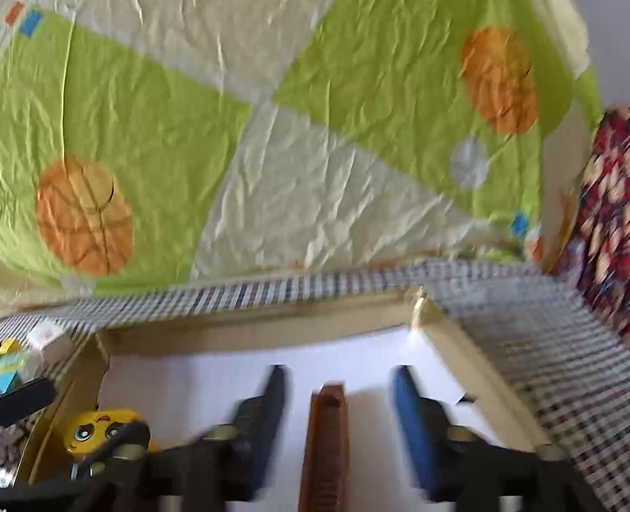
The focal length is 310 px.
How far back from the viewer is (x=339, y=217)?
35.9 centimetres

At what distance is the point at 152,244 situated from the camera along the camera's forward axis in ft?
1.100

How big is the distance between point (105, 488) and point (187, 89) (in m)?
0.345

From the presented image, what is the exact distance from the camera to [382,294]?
253mm

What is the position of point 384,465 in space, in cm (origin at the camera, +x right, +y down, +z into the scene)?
(3.8, 11.8, 14.5)

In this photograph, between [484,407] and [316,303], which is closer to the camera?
[484,407]

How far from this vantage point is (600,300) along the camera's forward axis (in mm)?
356

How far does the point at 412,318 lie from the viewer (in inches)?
10.06

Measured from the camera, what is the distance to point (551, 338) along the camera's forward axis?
0.237 meters

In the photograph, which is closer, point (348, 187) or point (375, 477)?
point (375, 477)

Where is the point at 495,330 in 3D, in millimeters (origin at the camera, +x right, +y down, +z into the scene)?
(177, 69, 263)

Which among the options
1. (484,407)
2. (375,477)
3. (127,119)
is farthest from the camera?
(127,119)

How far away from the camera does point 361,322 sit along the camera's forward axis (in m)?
0.259

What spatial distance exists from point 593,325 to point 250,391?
36.6 cm

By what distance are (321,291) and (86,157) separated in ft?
1.076

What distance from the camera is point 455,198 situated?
36.8cm

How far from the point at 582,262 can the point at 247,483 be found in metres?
0.607

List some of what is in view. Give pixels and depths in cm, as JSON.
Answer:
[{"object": "brown comb", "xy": [325, 456], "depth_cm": 14.3}]
